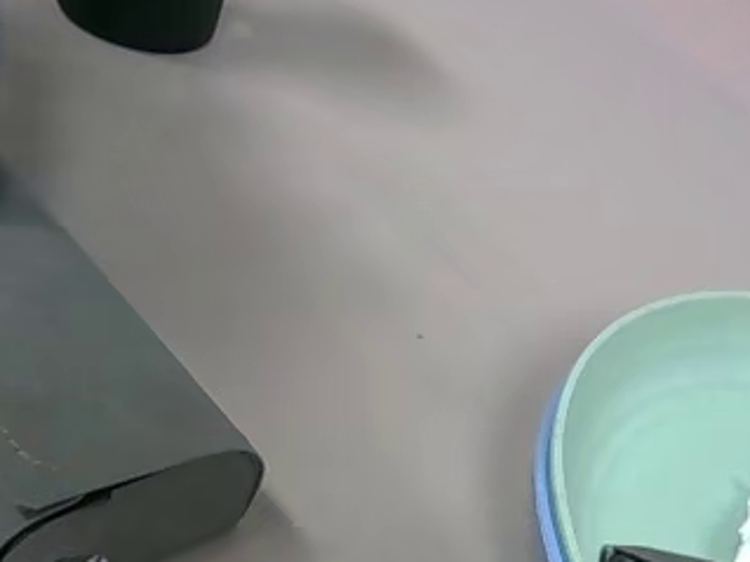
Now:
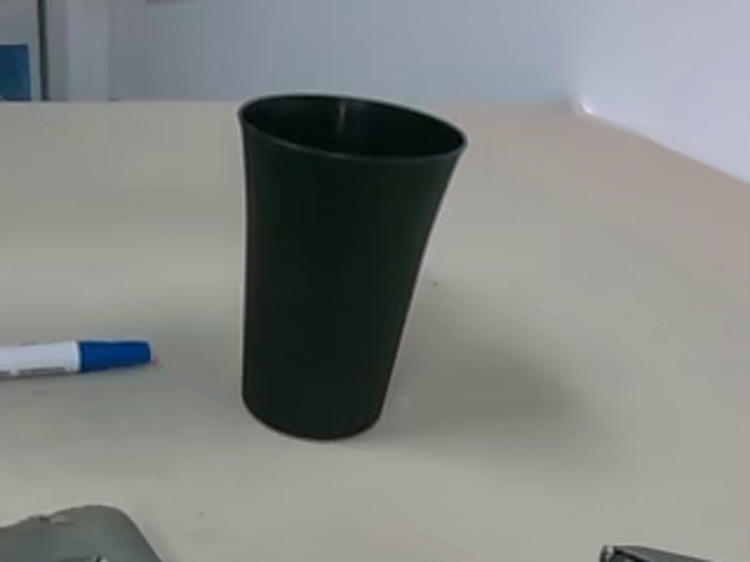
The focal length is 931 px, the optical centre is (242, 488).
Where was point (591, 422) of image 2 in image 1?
[440, 80]
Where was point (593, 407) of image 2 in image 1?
[444, 67]
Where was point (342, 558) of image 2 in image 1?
[163, 169]
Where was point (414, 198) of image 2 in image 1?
out of view
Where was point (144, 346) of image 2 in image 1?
out of view
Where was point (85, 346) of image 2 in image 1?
out of view
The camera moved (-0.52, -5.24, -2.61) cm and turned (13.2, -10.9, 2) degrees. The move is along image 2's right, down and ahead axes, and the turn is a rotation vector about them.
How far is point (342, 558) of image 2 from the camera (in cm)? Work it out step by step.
In image 1: (163, 169)
Lens distortion: small
Without the rotation = (163, 169) rotated by (-13.2, 10.9, -2) degrees = (334, 395)
Shift in y = 395 − 558 = -163 px
Pixels from centre = 395 − 488 = -93 px
Depth = (focal length × move down − pixels from centre × move ahead) / shift = (931 × (-5.24) − (-93) × (-2.61)) / (-163) = (-4878.44 − 242.73) / (-163) = -5121.17 / (-163) = 31.4 cm
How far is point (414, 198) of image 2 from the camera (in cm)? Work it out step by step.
In image 1: out of view, so can't triangulate
Depth ≈ 30.0 cm
